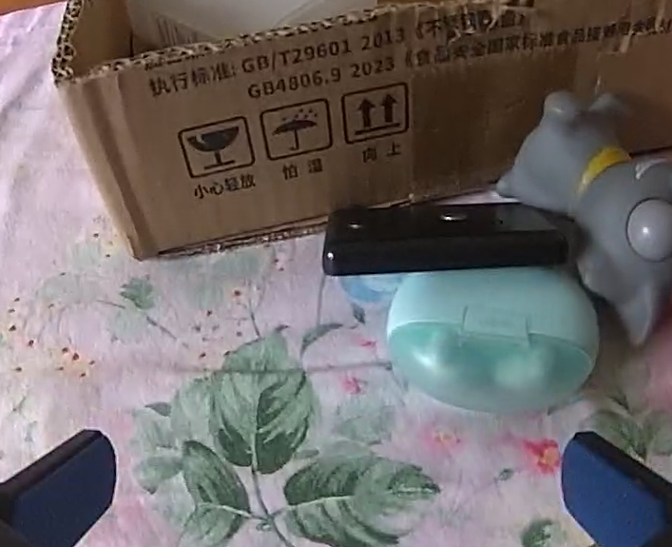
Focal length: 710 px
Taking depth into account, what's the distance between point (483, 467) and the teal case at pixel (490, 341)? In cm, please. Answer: 3.4 cm
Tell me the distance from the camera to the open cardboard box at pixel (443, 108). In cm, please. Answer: 21.2 cm
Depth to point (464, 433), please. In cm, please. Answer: 18.8 cm
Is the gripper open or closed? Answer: The gripper is open.
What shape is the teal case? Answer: The teal case is a rounded oval.
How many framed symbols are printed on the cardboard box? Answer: There are three framed symbols on the box.
